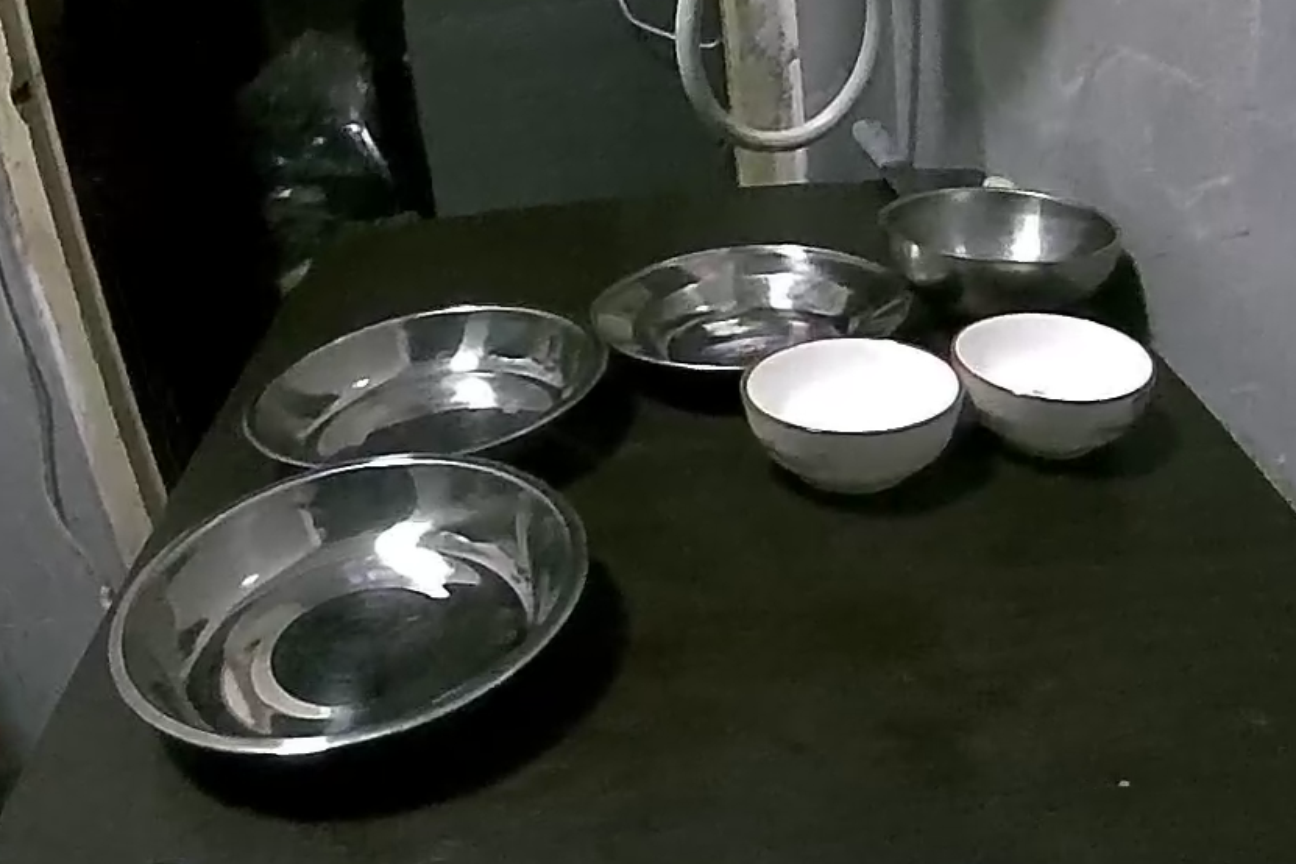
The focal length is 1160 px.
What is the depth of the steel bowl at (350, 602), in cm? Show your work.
Real size: about 16.3 cm
Opposite edges: (116, 682), (580, 527)
Size in the image = sqrt((580 - 116)^2 + (682 - 527)^2) = 489 px
Depth = focal length * real size / size in the image = 1160 * 16.3 / 489 = 38.7 cm
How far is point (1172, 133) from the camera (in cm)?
46.5
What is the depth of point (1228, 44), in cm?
39.4
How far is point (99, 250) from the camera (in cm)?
113.3
